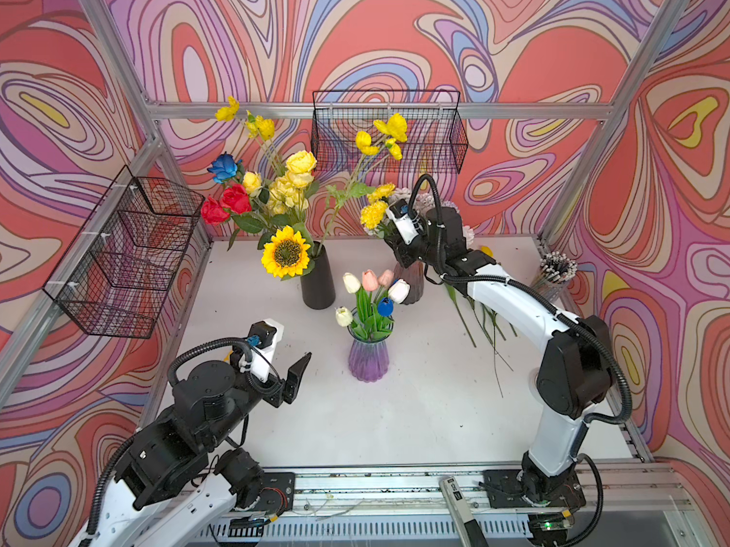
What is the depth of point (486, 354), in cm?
95.4
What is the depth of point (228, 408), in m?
0.469
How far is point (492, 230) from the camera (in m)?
1.263
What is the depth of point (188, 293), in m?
1.139
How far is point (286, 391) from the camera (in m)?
0.578
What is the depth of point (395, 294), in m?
0.706
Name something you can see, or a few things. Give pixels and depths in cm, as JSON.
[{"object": "sunflower", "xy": [285, 256], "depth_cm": 66.7}, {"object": "purple glass tulip vase", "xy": [367, 363], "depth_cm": 96.5}, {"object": "tulip bunch", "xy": [375, 296], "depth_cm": 77.9}, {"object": "mixed rose bouquet", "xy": [247, 204], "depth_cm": 69.5}, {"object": "blue tulip", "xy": [386, 305], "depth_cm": 67.8}, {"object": "black vase", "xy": [316, 294], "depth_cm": 103.2}]
